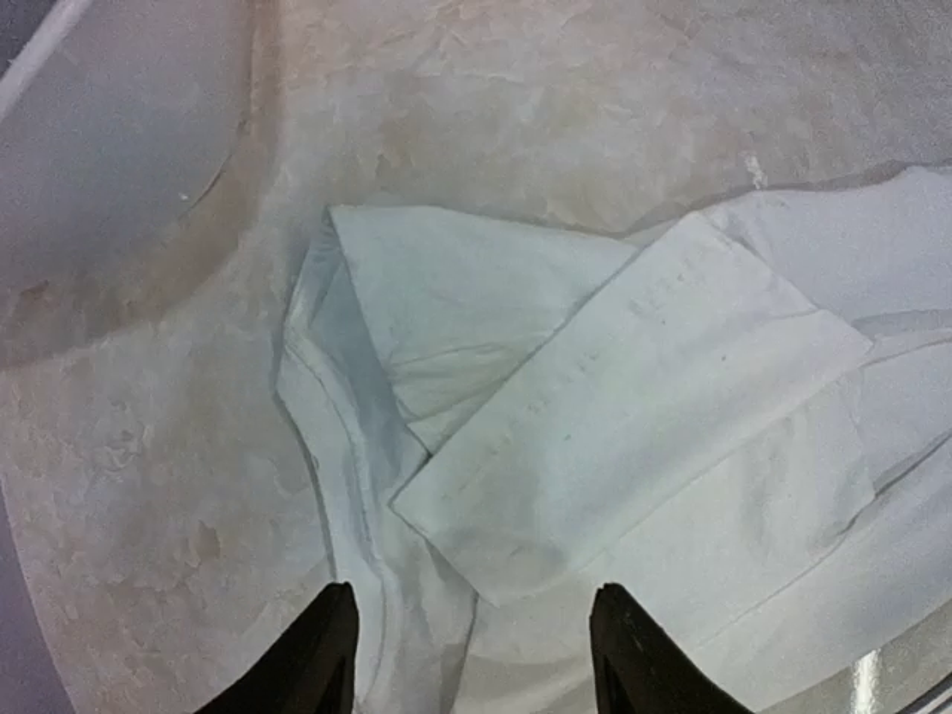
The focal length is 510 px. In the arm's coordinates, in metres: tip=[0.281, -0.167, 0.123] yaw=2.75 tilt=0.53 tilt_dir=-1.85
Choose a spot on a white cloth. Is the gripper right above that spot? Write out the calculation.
White cloth: pixel (673, 423)
Where the gripper would land: (493, 497)
Gap right in the image ~ 0.077 m
Gap up in the image ~ 0.031 m
Image right, in the arm's axes = (cos(yaw), sin(yaw)) = (cos(2.75), sin(2.75)) = (-0.924, 0.382)
Image up, in the arm's axes = (-sin(yaw), cos(yaw)) = (-0.382, -0.924)
Move = gap right * image right + gap up * image up = 0.077 * (-0.924, 0.382) + 0.031 * (-0.382, -0.924) = (-0.083, 0.001) m
New position = tip + move = (0.281, -0.167) + (-0.083, 0.001) = (0.198, -0.166) m
Length of the move = sqrt((-0.083)**2 + 0.001**2) = 0.083 m
Lined up (within 0.02 m)? 0.083 >= 0.02, so no
